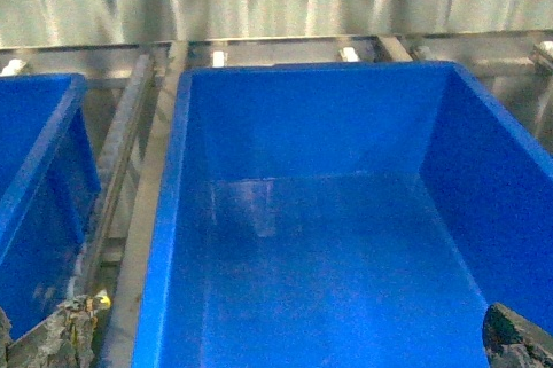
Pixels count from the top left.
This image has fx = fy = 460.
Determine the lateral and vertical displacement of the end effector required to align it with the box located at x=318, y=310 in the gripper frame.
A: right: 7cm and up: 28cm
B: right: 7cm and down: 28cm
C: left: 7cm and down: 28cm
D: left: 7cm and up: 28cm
B
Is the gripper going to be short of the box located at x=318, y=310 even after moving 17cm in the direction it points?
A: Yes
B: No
A
